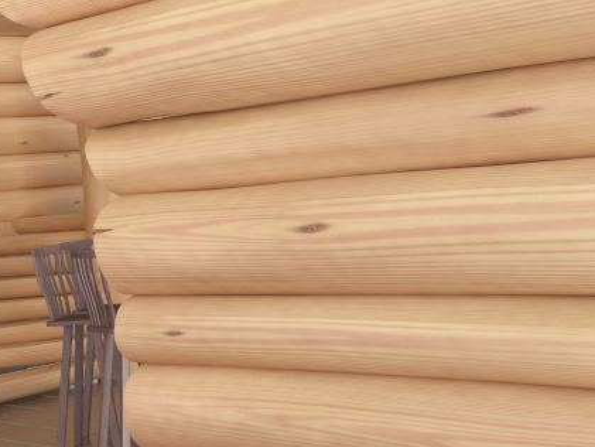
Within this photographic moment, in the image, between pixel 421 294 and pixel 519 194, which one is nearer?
pixel 519 194

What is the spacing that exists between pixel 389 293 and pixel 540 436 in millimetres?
835

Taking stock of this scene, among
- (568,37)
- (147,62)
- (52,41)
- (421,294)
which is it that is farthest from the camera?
(52,41)

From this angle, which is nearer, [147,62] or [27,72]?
[147,62]

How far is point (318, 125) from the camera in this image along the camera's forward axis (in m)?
4.79

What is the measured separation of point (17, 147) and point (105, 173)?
6477mm

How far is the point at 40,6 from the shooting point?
5901 mm

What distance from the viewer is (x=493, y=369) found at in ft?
14.0

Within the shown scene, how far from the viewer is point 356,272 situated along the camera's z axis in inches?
181

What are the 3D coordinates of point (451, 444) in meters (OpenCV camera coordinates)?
(0.53, 0.75, 4.32)

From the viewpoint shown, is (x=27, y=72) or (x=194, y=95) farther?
(x=27, y=72)

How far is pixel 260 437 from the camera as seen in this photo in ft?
16.3

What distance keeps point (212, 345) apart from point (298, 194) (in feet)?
2.61

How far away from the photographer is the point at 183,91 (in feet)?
17.0

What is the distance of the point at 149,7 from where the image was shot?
5.33 meters

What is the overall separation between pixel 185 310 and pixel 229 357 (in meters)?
0.32

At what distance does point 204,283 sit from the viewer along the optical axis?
5.25 m

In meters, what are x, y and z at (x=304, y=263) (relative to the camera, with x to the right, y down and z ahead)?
(0.03, 0.15, 4.76)

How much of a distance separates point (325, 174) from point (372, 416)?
3.11 feet

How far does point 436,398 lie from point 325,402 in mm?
496

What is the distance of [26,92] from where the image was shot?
39.2ft

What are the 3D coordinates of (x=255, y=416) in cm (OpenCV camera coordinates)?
(-17, 76, 499)

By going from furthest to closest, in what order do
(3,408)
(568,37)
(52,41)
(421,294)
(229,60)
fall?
(3,408)
(52,41)
(229,60)
(421,294)
(568,37)
